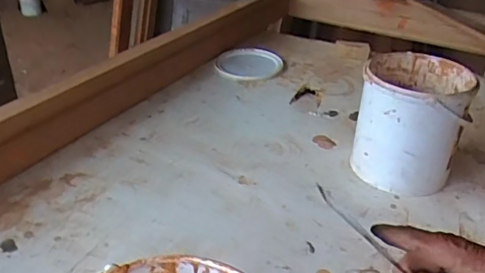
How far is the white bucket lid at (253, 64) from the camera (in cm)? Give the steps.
Endpoints: (214, 64), (284, 64)
True size ≈ 18.6 cm
Size in pixels = 284 − 214 = 70 px
Focal length ≈ 480 px
Depth = focal length × true size / size in pixels = 480 × 18.6 / 70 = 127.5 cm
